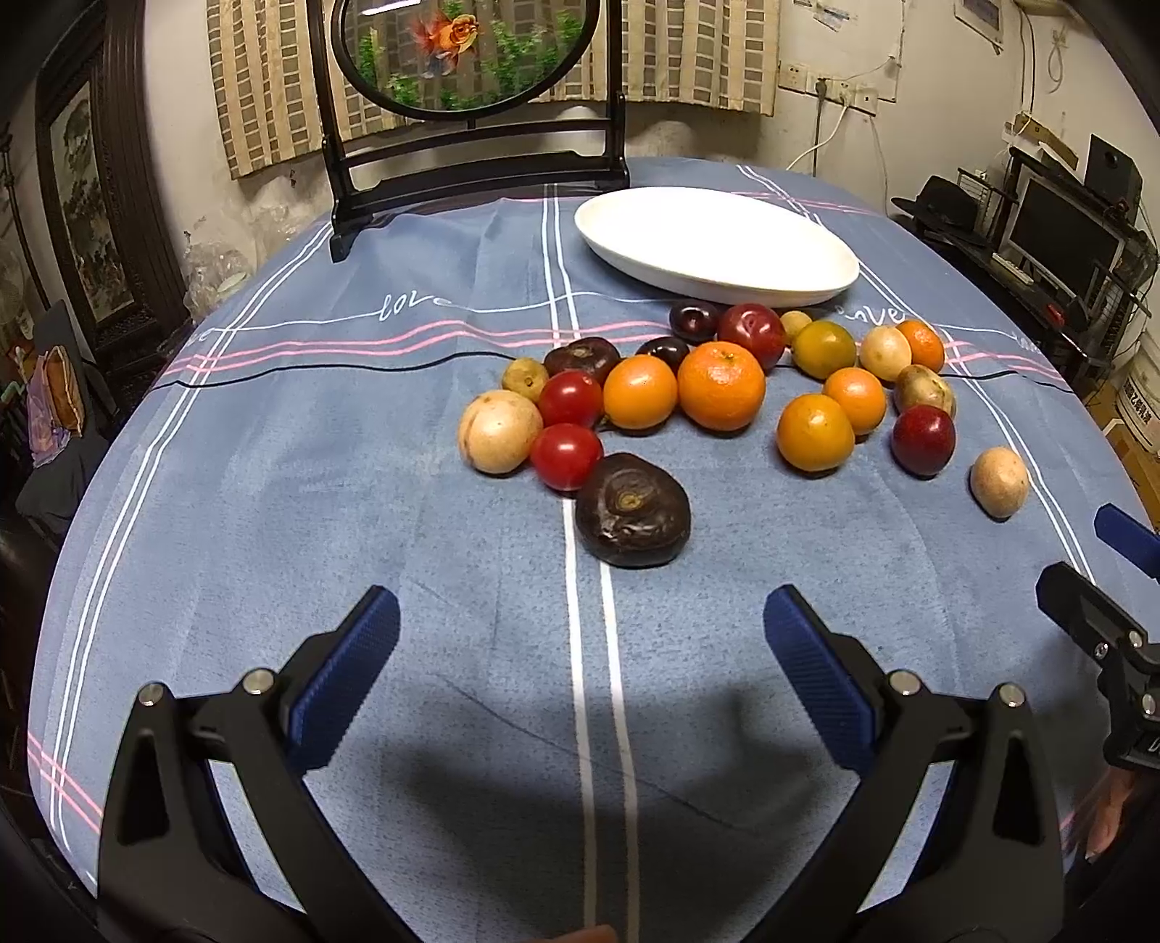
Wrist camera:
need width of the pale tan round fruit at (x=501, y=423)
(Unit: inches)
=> Around 1.4 inches, I'd say.
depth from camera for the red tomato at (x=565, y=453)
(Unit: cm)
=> About 18.5 centimetres.
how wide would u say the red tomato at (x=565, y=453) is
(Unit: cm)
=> Approximately 2.7 centimetres.
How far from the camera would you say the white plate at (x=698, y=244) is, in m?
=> I'd estimate 0.373 metres.
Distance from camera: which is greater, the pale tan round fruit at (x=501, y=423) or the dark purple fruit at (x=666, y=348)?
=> It would be the dark purple fruit.
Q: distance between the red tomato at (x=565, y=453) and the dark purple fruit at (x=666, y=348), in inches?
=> That's roughly 3.6 inches.
